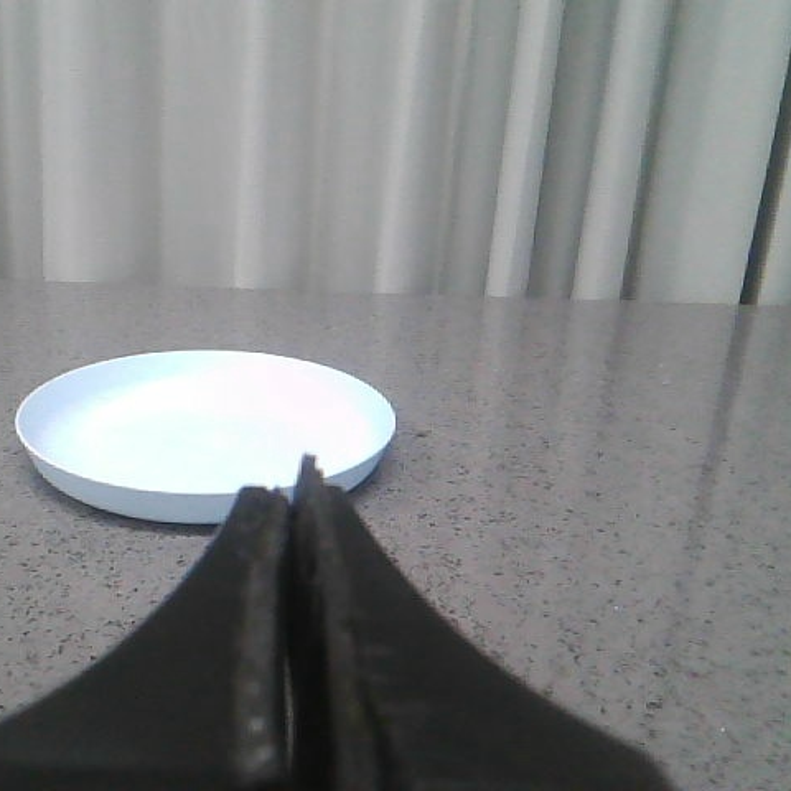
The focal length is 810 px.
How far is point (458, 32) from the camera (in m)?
0.707
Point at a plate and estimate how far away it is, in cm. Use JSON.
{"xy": [205, 432], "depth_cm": 42.4}
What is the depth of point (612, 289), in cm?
78.0
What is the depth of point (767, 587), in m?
0.304
